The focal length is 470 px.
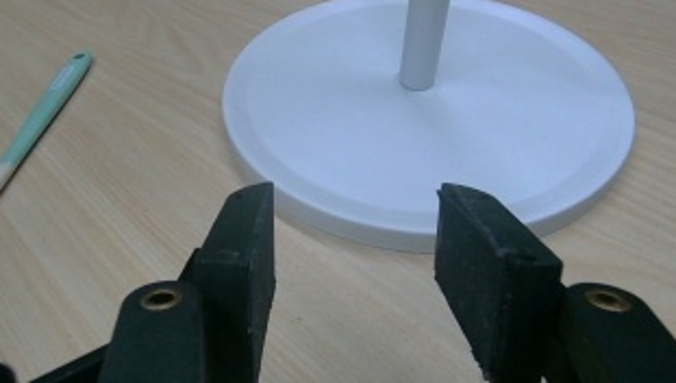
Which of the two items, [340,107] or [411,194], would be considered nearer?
[411,194]

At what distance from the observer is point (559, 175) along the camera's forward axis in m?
0.207

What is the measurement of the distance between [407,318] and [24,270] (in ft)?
0.512

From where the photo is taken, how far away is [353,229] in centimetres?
19.3

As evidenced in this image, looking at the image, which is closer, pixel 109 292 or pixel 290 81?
pixel 109 292

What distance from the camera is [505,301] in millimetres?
74

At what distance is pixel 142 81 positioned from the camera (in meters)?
0.280

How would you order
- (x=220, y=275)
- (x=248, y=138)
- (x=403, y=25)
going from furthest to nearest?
(x=403, y=25)
(x=248, y=138)
(x=220, y=275)

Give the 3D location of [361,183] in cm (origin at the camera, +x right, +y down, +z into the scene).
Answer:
(1.0, -0.3, 20.6)

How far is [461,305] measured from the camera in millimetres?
91

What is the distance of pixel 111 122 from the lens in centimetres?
25.4

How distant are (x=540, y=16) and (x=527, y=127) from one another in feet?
0.449

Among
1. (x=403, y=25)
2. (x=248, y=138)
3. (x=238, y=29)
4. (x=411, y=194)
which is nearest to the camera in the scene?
(x=411, y=194)

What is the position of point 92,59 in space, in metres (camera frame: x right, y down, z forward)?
(-0.157, -0.084, 0.293)

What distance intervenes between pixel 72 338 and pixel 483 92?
0.714ft

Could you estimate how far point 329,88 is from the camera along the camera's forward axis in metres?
0.252

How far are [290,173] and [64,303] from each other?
0.104 m

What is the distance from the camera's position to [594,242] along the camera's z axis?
196 millimetres

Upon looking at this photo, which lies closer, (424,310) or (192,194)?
(424,310)

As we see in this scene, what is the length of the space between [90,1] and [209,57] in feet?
0.465

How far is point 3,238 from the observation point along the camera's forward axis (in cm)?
20.1

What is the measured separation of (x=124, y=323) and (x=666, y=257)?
204 millimetres

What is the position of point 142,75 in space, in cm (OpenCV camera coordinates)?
(-12.1, -7.2, 28.5)
